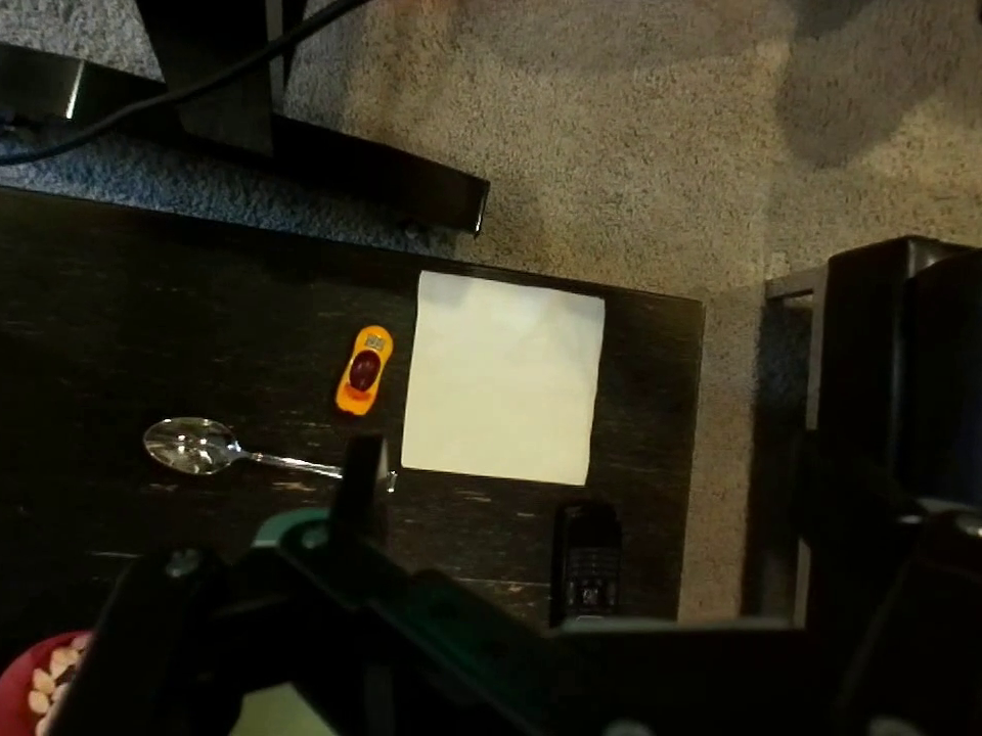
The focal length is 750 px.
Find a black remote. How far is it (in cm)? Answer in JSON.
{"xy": [587, 530], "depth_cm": 63.6}
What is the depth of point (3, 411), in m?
0.562
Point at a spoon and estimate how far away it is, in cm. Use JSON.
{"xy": [191, 443], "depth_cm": 58.3}
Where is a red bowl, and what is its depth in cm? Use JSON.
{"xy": [5, 701], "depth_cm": 51.7}
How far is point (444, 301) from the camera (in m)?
0.642
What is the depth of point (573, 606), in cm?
62.4
